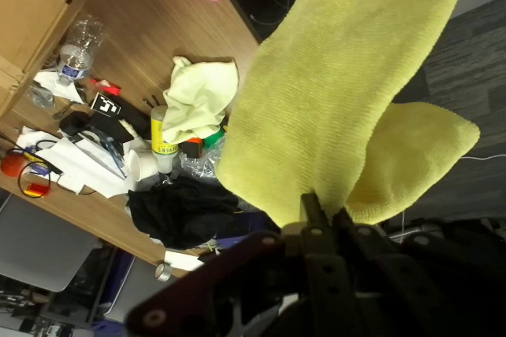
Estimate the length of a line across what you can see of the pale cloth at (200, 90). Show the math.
True span ~ 18.8 cm
Edge pixels: (199, 137), (201, 61)
Span in pixels = sqrt((201 - 199)**2 + (137 - 61)**2) = 76 px
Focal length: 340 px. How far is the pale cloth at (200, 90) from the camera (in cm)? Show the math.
Distance from the camera = focal length * true span / span in pixels = 340 * 18.8 / 76 = 84.1 cm
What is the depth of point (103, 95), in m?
0.872
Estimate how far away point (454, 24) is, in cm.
143.8
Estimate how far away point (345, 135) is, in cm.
15.0
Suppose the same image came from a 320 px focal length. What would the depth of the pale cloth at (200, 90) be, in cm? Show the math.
Distance from the camera = focal length * true span / span in pixels = 320 * 18.8 / 76 = 79.2 cm
